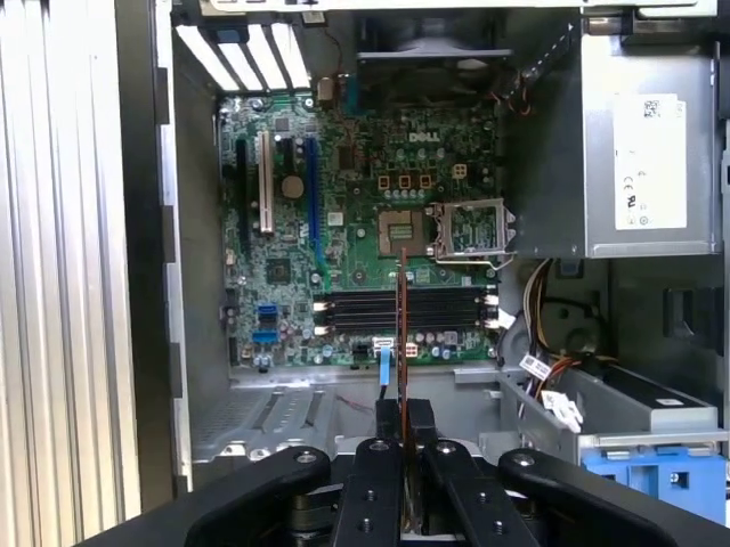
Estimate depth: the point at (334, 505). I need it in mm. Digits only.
106
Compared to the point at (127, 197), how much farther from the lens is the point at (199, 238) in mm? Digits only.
105
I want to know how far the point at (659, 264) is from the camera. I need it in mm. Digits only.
325
